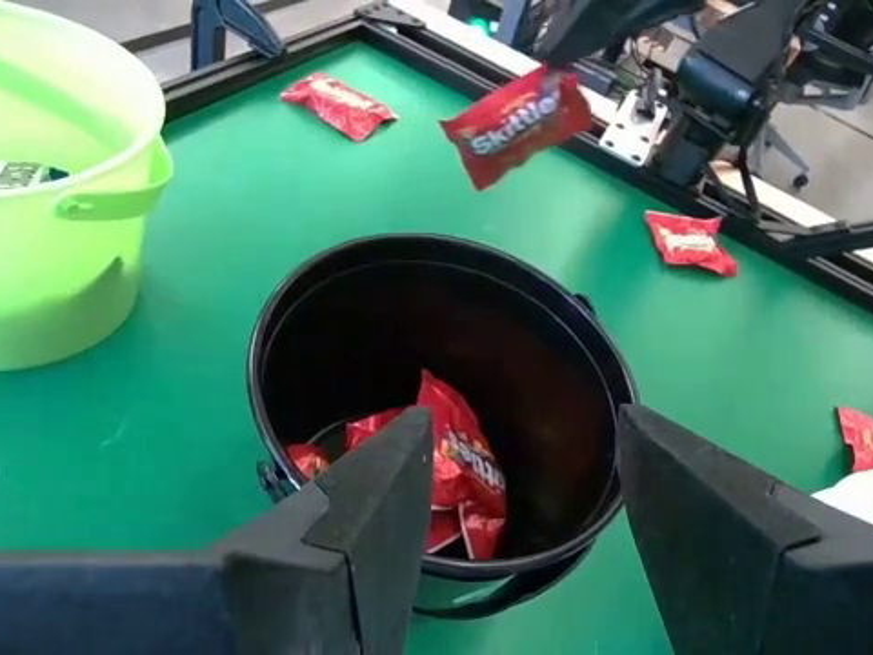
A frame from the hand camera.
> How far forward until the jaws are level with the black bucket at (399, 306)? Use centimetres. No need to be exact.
around 16 centimetres
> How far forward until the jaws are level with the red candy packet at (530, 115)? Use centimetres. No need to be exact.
around 23 centimetres
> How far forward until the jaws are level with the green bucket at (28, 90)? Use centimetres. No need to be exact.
around 22 centimetres
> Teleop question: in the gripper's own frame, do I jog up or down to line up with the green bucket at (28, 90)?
up
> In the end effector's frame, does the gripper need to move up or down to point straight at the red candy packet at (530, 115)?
up
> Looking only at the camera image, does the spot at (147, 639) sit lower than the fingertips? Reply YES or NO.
YES
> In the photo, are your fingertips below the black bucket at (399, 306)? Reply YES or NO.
YES
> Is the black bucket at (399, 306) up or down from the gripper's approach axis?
down
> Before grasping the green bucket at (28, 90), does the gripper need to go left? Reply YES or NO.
YES
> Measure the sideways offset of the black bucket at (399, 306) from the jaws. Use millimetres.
47 millimetres to the left
